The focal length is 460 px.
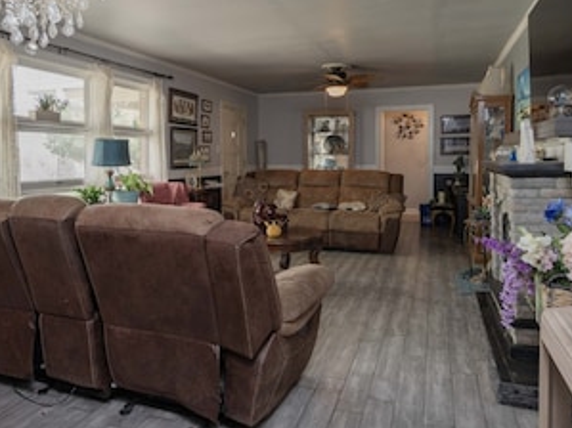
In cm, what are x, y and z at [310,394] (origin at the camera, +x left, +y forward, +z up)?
(-11, 245, -90)

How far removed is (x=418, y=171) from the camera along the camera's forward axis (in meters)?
9.28

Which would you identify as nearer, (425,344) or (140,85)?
(425,344)

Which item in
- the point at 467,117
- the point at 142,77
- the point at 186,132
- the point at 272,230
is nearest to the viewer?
the point at 272,230

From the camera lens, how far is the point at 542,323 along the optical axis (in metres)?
1.63

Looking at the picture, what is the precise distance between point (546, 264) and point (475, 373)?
156 cm

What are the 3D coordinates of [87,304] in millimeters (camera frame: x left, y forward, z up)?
(911, 2065, -399)

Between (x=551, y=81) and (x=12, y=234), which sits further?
(x=551, y=81)

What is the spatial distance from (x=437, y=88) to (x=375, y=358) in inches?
254

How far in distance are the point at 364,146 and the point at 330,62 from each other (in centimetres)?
299

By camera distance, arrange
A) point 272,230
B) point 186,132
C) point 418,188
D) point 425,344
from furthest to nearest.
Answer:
point 418,188
point 186,132
point 272,230
point 425,344

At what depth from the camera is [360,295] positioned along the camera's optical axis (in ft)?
13.6

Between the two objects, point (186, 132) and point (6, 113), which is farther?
point (186, 132)

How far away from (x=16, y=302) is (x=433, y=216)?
6939 millimetres

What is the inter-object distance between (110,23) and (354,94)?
17.7 ft

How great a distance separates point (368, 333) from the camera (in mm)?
3280

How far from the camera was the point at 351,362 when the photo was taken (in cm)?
283

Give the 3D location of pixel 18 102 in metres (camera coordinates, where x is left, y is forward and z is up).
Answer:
(2.45, 3.92, 1.03)

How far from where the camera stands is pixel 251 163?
886 centimetres

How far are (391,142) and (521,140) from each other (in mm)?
6370

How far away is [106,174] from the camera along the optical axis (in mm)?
4912

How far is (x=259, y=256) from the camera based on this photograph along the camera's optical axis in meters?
1.72

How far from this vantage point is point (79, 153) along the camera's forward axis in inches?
184
